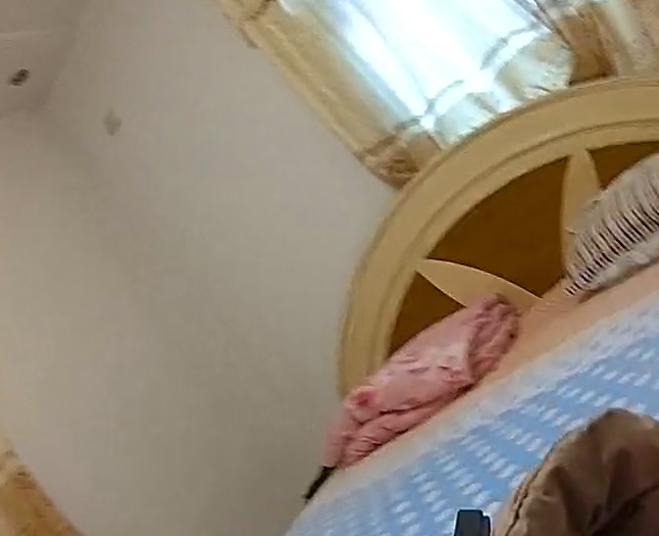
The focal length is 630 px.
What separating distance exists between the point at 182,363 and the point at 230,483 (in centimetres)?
55.6

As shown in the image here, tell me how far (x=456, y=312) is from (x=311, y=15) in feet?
3.763

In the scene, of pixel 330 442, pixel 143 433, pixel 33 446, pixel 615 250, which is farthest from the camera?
pixel 143 433

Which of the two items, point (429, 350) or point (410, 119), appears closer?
point (429, 350)

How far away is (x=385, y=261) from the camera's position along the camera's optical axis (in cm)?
212.8

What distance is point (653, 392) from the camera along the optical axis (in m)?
0.768

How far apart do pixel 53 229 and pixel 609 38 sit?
91.21 inches

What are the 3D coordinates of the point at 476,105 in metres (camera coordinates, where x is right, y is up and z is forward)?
(0.438, 0.516, 1.894)

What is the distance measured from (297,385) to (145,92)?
4.592 feet

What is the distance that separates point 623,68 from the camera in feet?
5.365

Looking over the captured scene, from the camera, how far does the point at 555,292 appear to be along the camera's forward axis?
5.763 ft

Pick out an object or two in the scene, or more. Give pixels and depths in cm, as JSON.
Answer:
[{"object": "jacket", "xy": [648, 510], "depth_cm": 8.2}]

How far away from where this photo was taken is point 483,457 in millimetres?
1030

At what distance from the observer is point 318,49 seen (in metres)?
2.109

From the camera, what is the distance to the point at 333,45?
2.087 metres

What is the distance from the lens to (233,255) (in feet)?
8.300

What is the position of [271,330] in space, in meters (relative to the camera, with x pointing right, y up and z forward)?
(-0.235, -0.243, 2.529)
